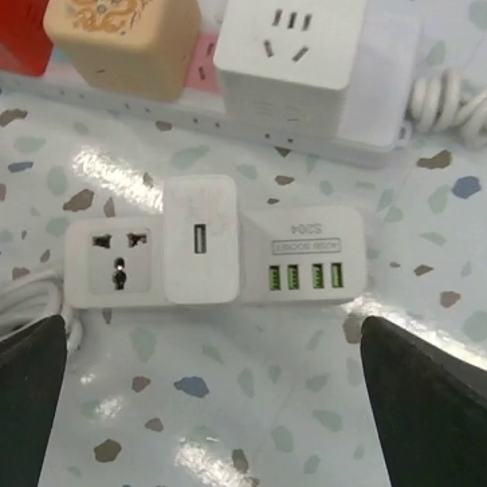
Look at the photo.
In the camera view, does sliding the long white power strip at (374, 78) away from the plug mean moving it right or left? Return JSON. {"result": "right"}
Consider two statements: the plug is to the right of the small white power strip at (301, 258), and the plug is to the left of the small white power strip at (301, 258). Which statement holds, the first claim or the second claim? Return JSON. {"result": "the second claim"}
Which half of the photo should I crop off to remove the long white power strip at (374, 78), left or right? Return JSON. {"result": "right"}
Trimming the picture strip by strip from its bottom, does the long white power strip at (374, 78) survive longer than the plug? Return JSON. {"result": "yes"}
